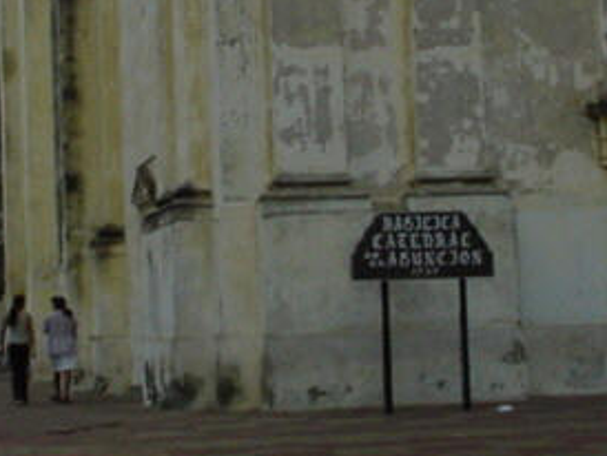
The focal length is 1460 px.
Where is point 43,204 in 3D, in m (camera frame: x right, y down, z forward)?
(-5.33, -0.47, 29.68)

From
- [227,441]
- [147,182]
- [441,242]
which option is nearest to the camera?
[227,441]

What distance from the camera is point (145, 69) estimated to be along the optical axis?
2043cm

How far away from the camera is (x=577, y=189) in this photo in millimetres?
16574

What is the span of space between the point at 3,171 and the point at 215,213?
1933 cm

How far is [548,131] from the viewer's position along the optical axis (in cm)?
1653

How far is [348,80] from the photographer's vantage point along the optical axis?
15891 mm

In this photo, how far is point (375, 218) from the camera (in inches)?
567

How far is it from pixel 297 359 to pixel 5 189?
62.9 ft

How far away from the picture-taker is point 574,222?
16.5 metres

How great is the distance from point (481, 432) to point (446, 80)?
196 inches

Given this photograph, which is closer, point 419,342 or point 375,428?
point 375,428

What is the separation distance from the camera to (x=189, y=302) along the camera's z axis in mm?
16079

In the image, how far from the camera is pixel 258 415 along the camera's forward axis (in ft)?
48.8

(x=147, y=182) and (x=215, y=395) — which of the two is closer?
(x=215, y=395)

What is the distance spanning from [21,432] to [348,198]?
4192mm

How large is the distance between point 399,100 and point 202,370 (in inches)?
145

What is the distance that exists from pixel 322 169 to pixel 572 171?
2.96 meters

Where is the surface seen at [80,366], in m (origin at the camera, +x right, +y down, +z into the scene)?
(-3.68, 2.29, 24.10)

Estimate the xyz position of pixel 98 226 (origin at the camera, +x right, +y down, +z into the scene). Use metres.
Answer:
(-3.30, -0.01, 23.42)

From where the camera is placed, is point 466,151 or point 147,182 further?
point 147,182

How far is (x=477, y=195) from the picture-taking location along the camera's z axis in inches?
629

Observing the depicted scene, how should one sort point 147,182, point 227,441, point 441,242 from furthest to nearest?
point 147,182, point 441,242, point 227,441
